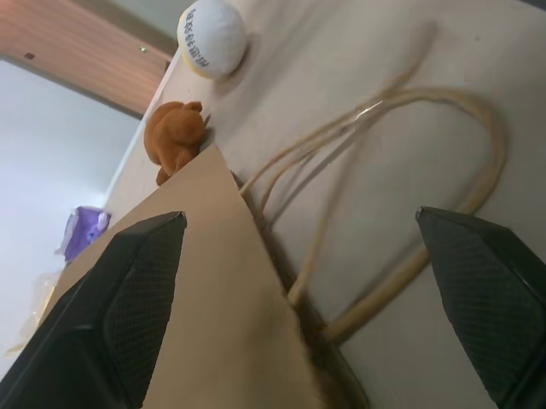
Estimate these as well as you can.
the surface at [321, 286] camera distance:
13.1 cm
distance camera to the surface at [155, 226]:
7.9 cm
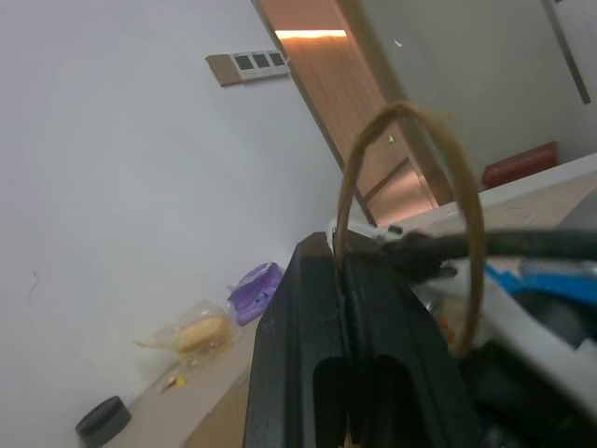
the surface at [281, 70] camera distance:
107.6 cm
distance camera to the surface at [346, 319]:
6.8 cm
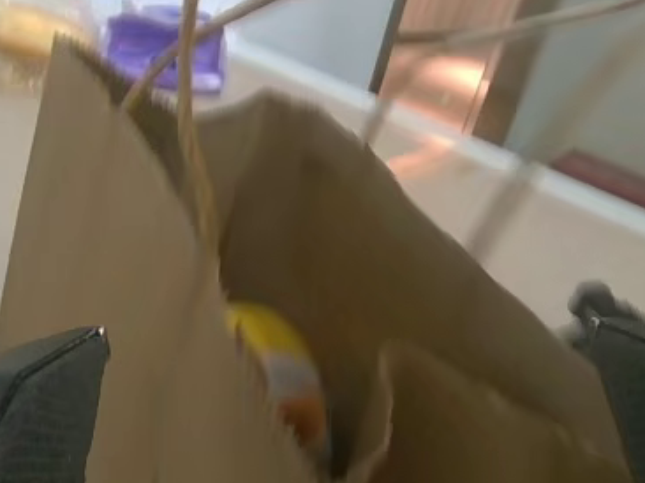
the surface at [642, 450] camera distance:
8.8 cm
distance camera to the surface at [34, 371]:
7.5 cm
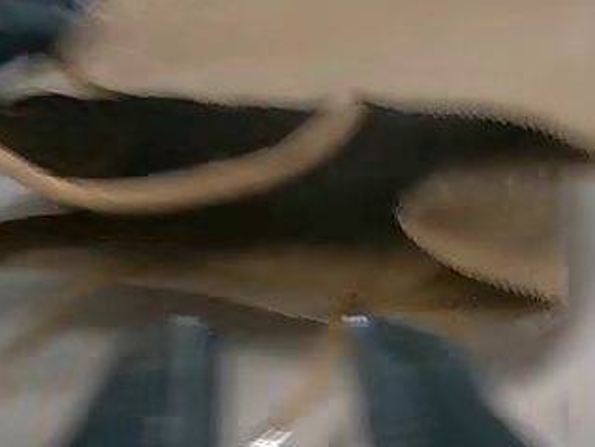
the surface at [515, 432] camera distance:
7.3 cm
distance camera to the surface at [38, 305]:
28.3 cm
